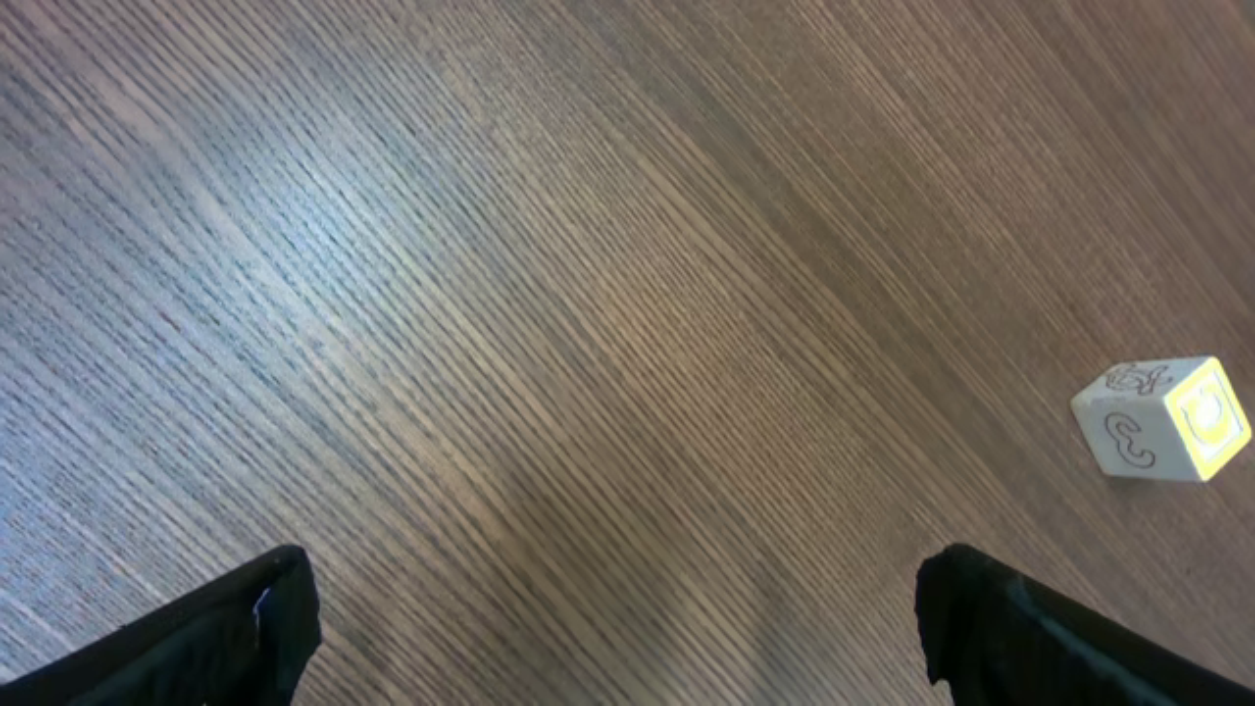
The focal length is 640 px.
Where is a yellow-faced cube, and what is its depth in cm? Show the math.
Pixel: (1161, 416)
Edge pixels: (1155, 361), (1165, 479)
Apparent span = √((1165 - 1155)² + (479 - 361)²) = 118 px
Physical span ≈ 3.8 cm
Depth = focal length · physical span / apparent span = 640 · 3.8 / 118 = 20.6 cm
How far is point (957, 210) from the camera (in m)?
0.219
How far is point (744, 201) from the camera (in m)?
0.194
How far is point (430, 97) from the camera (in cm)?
16.8
